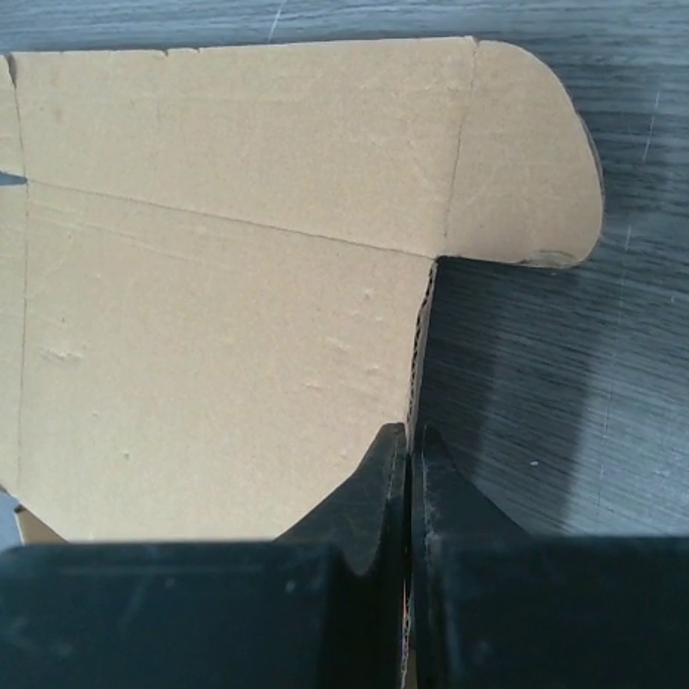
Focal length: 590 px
the cardboard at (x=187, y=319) sideways correction (cm; use signs: + is right): -9.1
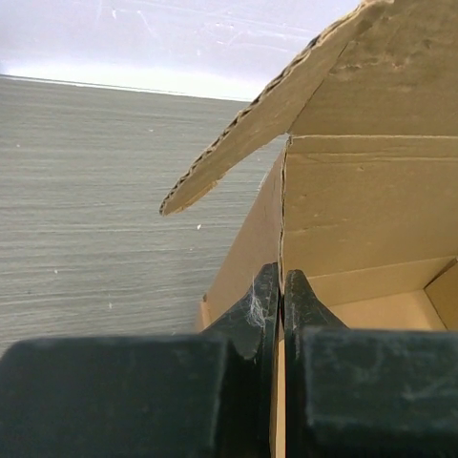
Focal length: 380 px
the cardboard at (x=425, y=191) sideways correction (cm; count right as positive): 7.9
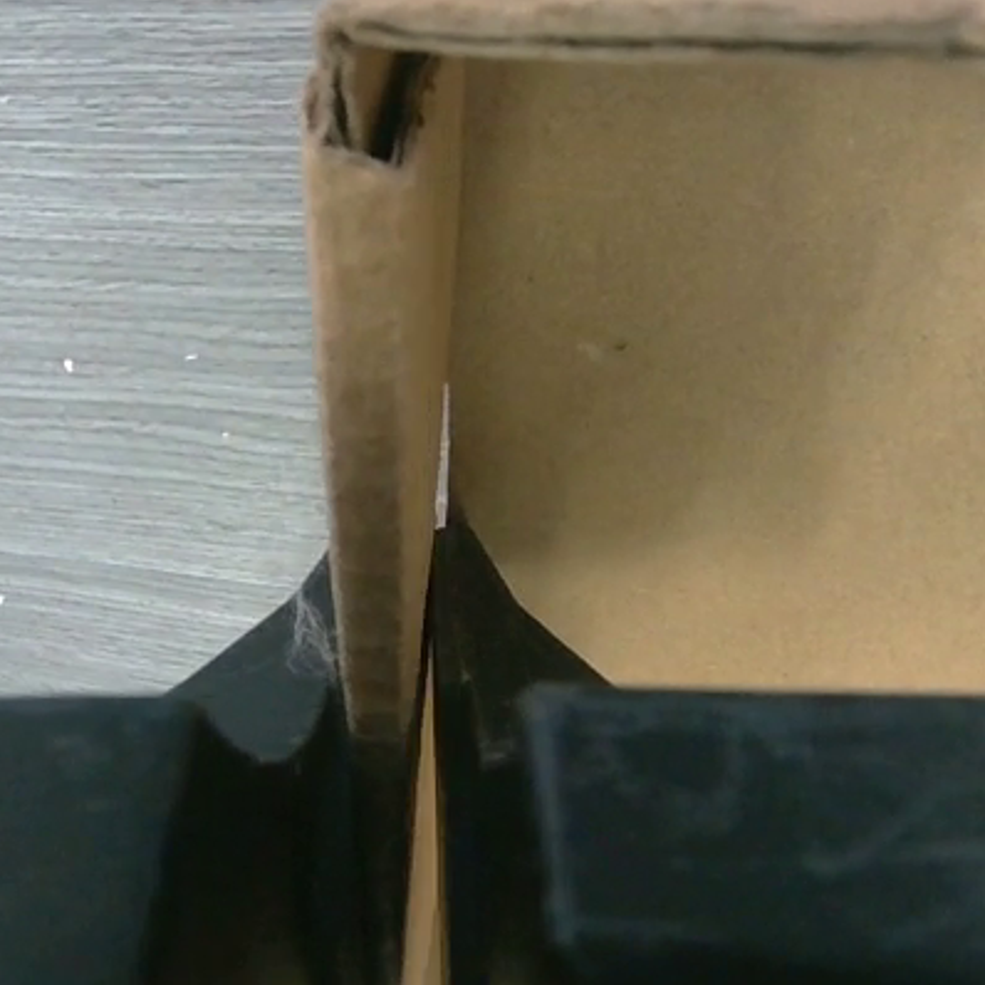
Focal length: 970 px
the cardboard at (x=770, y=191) sideways correction (cm; count right as positive): 7.0
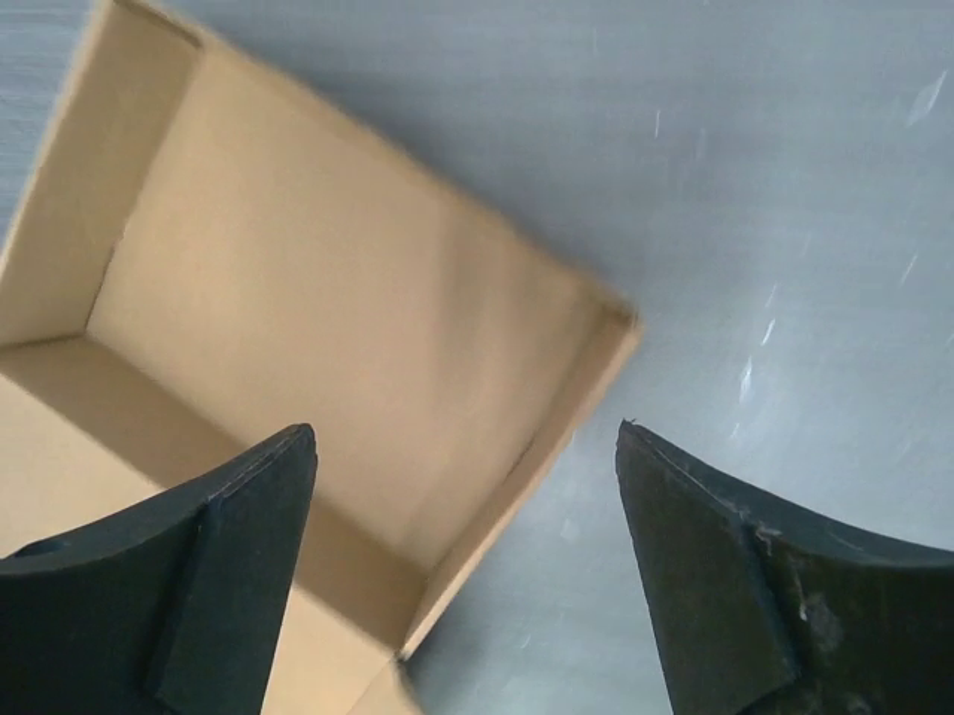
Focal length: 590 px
the cardboard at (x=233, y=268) sideways correction (cm; count right as positive): -12.4
